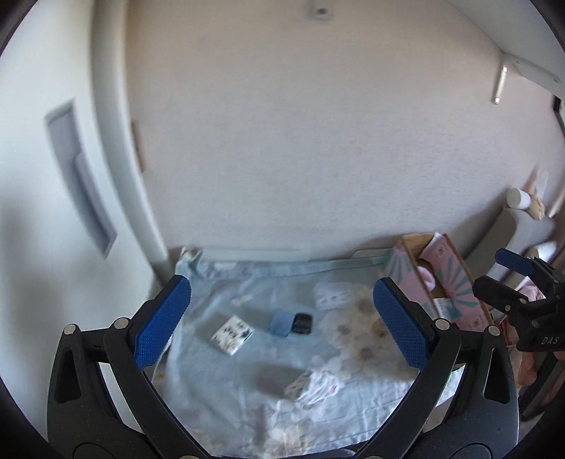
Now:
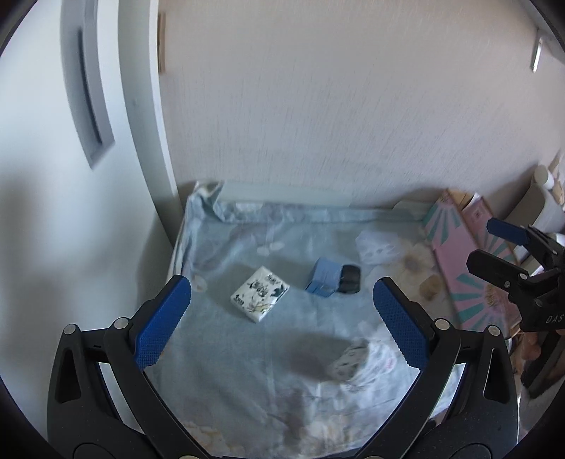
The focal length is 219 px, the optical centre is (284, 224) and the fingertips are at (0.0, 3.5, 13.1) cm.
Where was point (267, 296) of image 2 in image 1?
[237, 337]
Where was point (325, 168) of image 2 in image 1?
[283, 234]
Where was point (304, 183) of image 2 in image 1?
[268, 245]
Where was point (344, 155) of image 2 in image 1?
[297, 223]
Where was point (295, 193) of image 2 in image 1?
[261, 253]
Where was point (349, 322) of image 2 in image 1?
[304, 356]
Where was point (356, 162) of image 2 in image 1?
[309, 227]
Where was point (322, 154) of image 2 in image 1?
[279, 224]
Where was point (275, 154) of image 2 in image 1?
[240, 229]
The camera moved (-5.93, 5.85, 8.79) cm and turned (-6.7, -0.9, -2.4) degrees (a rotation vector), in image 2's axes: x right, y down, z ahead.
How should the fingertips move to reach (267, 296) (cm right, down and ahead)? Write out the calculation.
Match in image 1: (237, 337)
Lens distortion: too large to triangulate
Depth ~ 25.7 cm
Right of the camera ~ -2.1 cm
Down from the camera ~ 8.8 cm
From the fingertips = (right, down, depth) - fingertips = (-2.1, 8.8, 25.7) - (0.0, 3.5, 13.1) = (-2.1, 5.3, 12.6) cm
Between the fingers? no
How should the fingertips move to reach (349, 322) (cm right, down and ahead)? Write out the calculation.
Match in image 1: (304, 356)
Lens distortion: too large to triangulate
Depth ~ 27.1 cm
Right of the camera ~ 9.1 cm
Down from the camera ~ 13.5 cm
From the fingertips = (right, down, depth) - fingertips = (9.1, 13.5, 27.1) - (0.0, 3.5, 13.1) = (9.1, 10.0, 14.0) cm
Between the fingers? no
